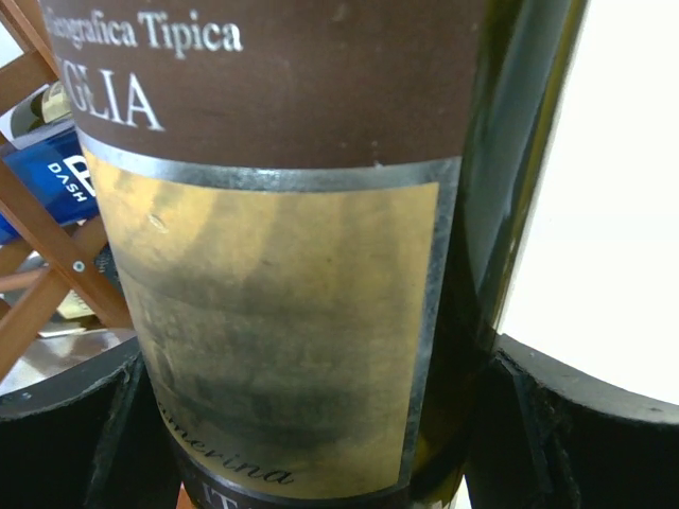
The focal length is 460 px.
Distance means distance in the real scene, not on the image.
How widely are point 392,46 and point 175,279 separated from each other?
42 mm

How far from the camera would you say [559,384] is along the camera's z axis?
84mm

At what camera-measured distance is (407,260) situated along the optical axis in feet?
0.20

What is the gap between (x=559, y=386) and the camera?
83 millimetres

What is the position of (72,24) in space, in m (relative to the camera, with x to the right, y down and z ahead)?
(-0.032, -0.028, 0.054)

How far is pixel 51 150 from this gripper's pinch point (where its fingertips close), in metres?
0.24

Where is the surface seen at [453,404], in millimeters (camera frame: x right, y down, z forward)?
(21, 27, 84)

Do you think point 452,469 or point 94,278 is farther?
point 94,278

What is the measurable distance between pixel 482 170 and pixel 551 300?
30.1 centimetres

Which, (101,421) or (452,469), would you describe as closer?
(101,421)

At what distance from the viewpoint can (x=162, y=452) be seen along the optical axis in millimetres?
98

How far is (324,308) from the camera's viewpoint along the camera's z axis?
0.06 metres

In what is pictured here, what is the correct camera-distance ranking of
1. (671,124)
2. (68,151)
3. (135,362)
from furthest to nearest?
(671,124)
(68,151)
(135,362)

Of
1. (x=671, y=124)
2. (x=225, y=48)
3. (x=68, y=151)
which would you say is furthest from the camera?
(x=671, y=124)

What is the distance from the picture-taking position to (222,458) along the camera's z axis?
0.08 m

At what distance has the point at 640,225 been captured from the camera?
1.011 ft

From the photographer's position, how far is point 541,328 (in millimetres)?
329

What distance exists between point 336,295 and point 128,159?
0.107 feet

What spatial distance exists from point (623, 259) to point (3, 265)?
0.46 metres

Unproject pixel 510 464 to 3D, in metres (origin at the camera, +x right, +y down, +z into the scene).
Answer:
(0.035, 0.043, 0.093)

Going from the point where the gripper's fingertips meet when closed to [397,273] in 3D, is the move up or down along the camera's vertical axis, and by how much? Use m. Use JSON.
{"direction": "up", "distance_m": 0.017}

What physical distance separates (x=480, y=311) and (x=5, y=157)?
33.2cm

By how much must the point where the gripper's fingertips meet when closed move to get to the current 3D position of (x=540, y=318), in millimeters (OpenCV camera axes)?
(148, 26, 180)

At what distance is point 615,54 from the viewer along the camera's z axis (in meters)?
0.32

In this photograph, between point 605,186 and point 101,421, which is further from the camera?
point 605,186

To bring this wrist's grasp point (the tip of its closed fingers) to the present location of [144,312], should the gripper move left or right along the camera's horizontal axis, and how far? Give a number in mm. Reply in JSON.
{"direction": "left", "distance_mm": 26}

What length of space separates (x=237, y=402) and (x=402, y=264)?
0.03 meters
